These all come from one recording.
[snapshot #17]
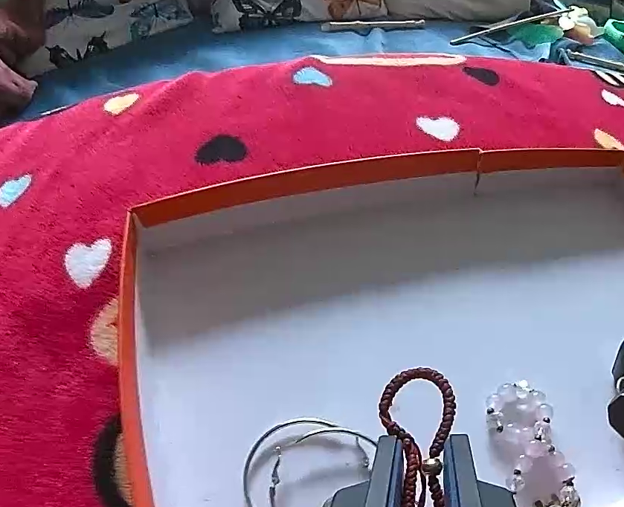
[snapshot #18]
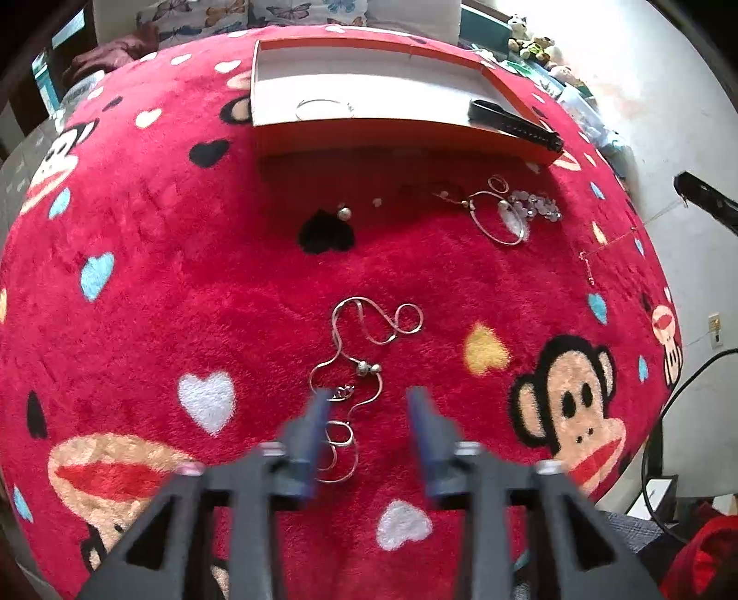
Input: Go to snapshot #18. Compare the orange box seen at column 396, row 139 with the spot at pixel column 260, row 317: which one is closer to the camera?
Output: the spot at pixel column 260, row 317
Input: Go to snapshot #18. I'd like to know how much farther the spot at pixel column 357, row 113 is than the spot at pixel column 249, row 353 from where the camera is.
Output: 6.3 centimeters
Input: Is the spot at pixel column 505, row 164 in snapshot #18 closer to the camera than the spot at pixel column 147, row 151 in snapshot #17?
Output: yes
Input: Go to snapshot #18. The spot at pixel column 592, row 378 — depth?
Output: 17.0 centimeters
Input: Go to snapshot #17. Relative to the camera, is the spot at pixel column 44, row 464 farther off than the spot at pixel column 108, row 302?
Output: no
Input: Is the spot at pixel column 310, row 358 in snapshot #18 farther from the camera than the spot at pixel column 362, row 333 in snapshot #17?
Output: no
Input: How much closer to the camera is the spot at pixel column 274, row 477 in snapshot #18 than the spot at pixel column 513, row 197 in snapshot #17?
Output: 17.6 centimeters
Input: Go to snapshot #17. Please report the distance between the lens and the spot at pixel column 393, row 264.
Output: 21.5 centimeters
